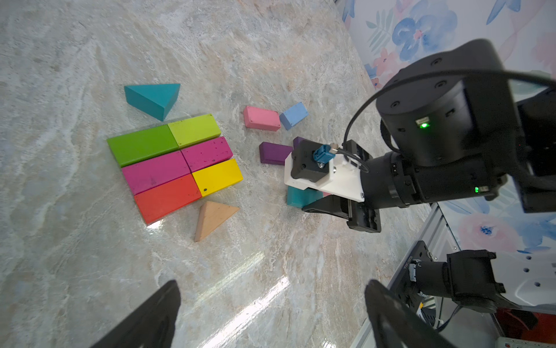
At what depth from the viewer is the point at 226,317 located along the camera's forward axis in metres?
0.222

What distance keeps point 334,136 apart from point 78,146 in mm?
406

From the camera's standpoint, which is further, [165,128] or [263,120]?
[263,120]

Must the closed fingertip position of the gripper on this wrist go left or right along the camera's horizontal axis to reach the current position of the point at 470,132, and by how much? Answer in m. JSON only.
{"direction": "right", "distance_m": 0.142}

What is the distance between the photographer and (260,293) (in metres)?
0.250

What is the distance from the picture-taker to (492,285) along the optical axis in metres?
0.315

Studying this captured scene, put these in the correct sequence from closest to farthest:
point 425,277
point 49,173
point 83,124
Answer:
point 49,173, point 83,124, point 425,277

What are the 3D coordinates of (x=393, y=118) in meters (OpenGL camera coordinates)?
(0.091, 0.042, -0.148)

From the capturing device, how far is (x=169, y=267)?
20.6cm

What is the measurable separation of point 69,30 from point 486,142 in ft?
1.356

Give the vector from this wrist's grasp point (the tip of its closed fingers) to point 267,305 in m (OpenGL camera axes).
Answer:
(-0.008, -0.104, -0.155)

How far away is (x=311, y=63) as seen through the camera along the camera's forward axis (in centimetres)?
46.0

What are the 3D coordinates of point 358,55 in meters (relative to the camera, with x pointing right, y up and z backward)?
(0.266, 0.356, -0.612)

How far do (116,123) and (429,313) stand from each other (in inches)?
25.79

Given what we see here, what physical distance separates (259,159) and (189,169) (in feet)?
0.358

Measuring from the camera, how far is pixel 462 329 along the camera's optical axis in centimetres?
48.8

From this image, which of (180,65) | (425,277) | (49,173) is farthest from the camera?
(425,277)

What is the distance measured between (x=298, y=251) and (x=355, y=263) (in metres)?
0.130

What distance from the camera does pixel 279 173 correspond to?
32.1cm

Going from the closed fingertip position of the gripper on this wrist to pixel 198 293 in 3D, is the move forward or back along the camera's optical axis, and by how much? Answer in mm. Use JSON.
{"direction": "forward", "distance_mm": 119}

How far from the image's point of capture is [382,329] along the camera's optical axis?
81mm

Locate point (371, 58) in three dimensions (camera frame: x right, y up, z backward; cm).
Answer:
(32.3, 36.5, -64.1)

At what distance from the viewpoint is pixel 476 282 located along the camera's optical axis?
328mm

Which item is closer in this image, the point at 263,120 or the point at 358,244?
the point at 263,120

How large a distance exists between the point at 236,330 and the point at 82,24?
377 millimetres

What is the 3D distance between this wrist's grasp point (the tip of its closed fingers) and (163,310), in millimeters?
48

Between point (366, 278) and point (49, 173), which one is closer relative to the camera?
point (49, 173)
